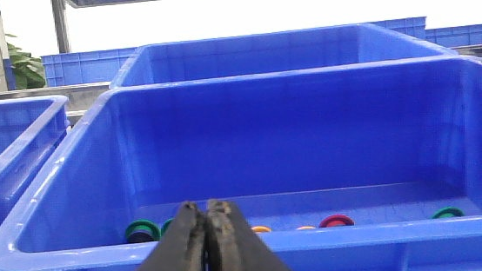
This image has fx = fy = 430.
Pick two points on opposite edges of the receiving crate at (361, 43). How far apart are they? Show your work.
Physical size ≈ 42.5 cm
Edge pixels: (123, 66), (414, 38)
Apparent size = √((414 − 123)² + (66 − 38)²) = 292 px
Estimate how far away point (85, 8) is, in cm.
205.4
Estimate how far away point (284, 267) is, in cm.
8.1
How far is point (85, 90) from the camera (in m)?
1.157
